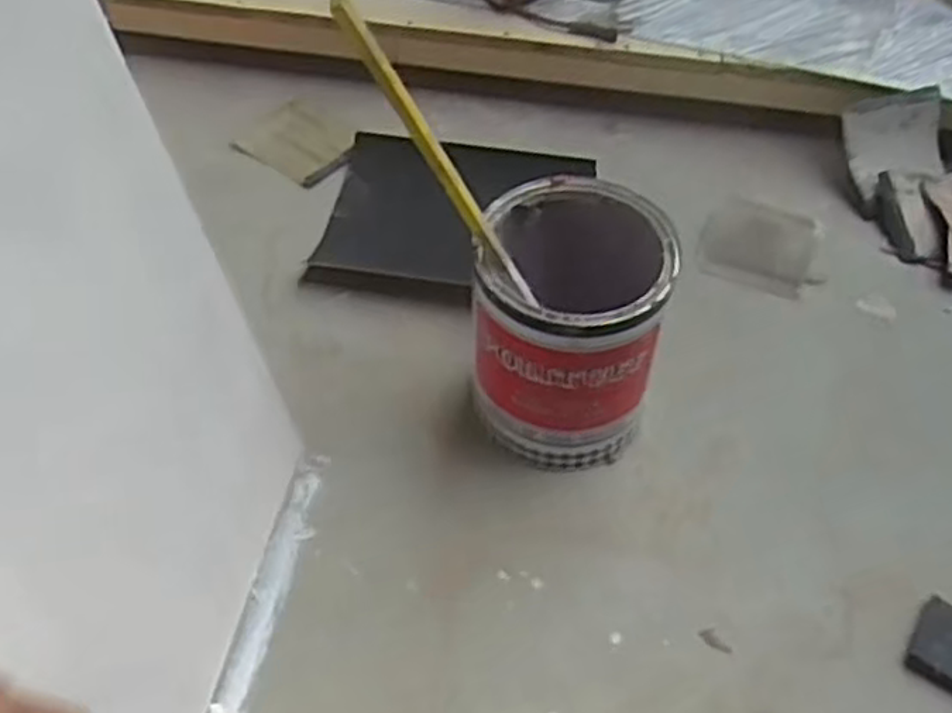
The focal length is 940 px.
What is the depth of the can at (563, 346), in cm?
82.1
